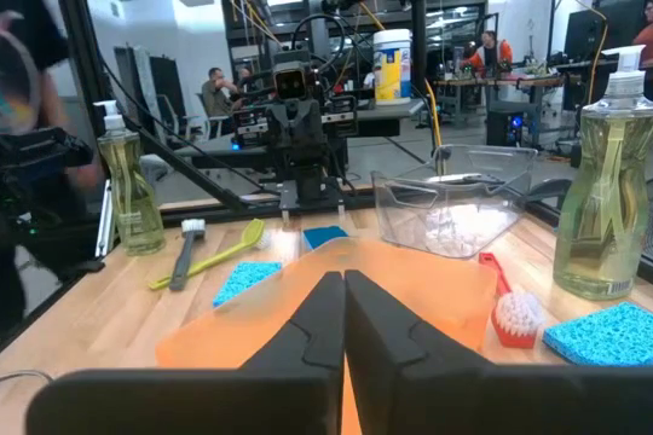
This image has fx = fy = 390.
[request] Left or right: which way does the red brush seen at <518, 318> travel to reach the blue sponge seen at <617, 337> in this shot?
A) right
B) left
[reply] A
[request] State whether the gripper appears to the left or right of the pump bottle seen at <604, 216> in the photo.
A) right
B) left
[reply] B
[request] Image-space vertical direction needed to move the blue sponge seen at <617, 337> onto the pump bottle seen at <604, 216>: up or down?
A) up
B) down
[reply] A
[request] Ignoring left and right, is the red brush seen at <518, 318> up or down from the pump bottle seen at <604, 216> in the picture?
A) down
B) up
[reply] A
